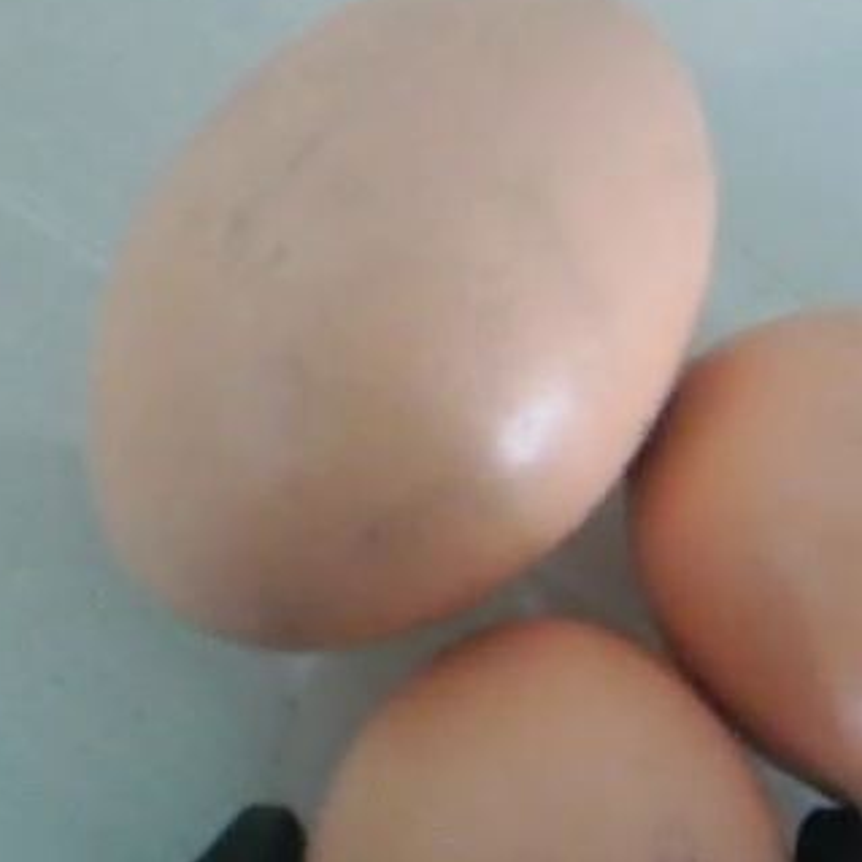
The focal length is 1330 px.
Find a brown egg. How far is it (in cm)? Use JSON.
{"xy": [409, 290], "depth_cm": 9.1}
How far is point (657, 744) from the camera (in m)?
0.10
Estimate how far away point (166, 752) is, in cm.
12.9
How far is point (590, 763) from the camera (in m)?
0.10
